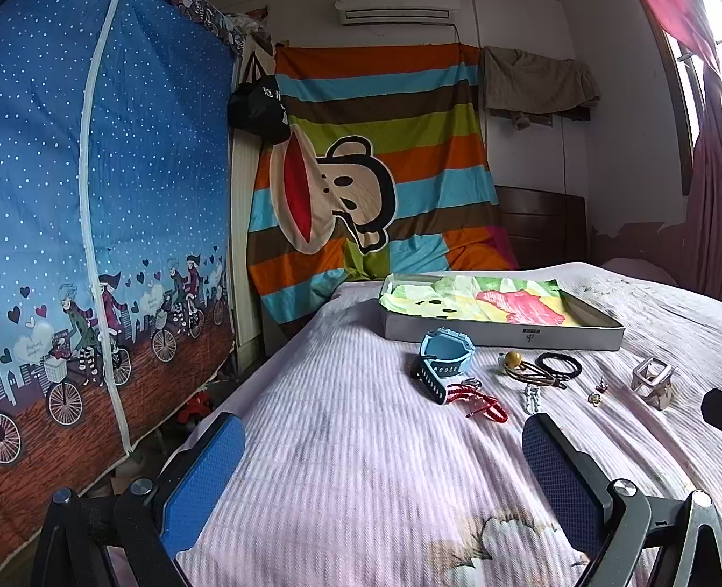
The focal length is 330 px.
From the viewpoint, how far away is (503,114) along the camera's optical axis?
1667mm

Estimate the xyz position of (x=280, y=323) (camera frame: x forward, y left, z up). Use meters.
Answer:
(1.523, 0.379, -0.135)

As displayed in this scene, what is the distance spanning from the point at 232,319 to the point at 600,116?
2379 mm

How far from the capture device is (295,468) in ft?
0.549

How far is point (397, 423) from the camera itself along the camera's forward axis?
0.708 feet

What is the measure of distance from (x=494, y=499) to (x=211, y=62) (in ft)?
4.620

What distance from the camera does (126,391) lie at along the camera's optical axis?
2.068 feet

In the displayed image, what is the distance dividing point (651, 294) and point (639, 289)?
44 mm

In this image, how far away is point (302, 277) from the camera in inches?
57.26

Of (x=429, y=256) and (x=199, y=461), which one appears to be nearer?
(x=199, y=461)

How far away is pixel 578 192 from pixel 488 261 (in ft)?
3.165

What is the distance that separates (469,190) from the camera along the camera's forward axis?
163.5cm

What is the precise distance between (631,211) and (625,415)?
5.512ft

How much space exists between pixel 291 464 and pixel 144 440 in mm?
933

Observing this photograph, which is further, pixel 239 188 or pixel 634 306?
pixel 239 188

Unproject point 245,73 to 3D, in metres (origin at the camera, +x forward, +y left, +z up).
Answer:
(1.230, 0.550, 1.038)

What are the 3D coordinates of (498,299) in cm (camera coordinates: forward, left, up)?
(55.8, -24.7, -0.9)

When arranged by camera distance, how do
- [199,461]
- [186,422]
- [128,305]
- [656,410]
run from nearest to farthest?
[199,461] → [656,410] → [128,305] → [186,422]

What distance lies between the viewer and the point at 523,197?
1.724 meters

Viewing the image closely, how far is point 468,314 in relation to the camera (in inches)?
19.38

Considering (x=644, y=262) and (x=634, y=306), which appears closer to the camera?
(x=634, y=306)

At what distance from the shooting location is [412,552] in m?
0.119

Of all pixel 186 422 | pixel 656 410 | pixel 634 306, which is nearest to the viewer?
pixel 656 410
